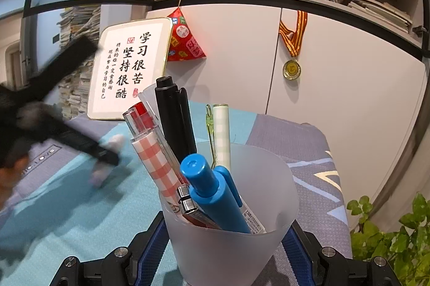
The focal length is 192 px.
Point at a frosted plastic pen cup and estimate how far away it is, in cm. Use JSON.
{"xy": [231, 246], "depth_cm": 7.6}
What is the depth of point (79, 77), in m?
0.894
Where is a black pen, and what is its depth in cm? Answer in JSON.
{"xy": [175, 119], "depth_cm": 7.7}
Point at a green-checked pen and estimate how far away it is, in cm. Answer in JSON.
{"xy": [221, 135], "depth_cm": 11.0}
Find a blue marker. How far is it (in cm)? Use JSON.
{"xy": [215, 194], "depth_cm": 5.6}
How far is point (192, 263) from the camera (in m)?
0.094
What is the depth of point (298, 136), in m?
0.364
